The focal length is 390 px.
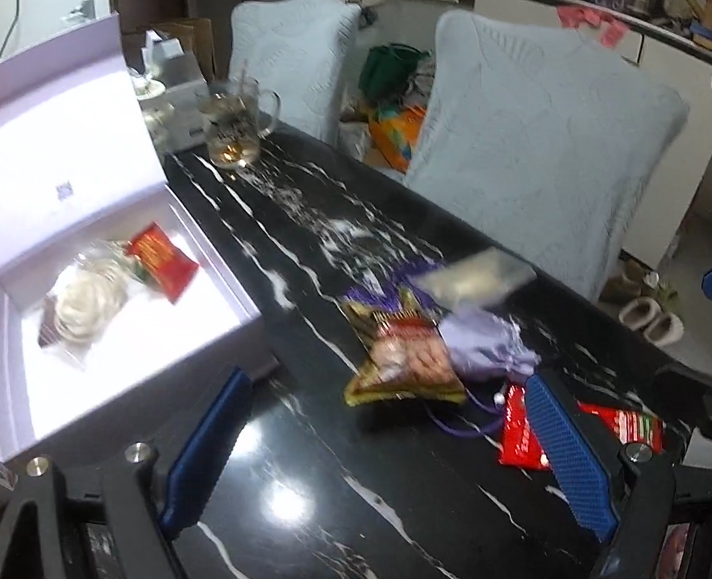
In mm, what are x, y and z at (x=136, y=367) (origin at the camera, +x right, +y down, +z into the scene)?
(-176, 64, 274)

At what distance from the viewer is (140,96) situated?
381 millimetres

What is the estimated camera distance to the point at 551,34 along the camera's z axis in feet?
1.599

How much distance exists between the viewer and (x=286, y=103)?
0.746m

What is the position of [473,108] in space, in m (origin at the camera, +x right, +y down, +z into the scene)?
(0.194, -0.301, 0.579)

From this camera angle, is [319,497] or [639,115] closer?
[319,497]

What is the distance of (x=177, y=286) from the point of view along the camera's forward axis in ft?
1.063

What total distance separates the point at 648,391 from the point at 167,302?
424mm

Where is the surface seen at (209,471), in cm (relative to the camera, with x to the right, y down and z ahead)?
(-3.6, 4.4, 8.2)

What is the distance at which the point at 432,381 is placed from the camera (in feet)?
0.777

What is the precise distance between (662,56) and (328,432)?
1546mm

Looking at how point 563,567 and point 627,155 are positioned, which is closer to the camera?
point 563,567

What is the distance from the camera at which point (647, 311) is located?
1142mm

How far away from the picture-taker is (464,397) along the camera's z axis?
0.245 m

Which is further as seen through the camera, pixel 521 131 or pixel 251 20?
pixel 251 20

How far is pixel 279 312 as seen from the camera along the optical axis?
322 mm

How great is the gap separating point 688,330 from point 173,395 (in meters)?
1.741

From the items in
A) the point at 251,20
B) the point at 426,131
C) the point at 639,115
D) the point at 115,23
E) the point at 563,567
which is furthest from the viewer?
the point at 251,20

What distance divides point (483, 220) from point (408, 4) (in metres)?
2.056

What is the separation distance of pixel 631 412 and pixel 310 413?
237 mm

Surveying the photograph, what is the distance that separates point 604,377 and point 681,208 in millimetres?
1409

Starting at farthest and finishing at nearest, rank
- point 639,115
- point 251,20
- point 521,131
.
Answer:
point 251,20 → point 521,131 → point 639,115

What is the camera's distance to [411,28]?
6.431 ft
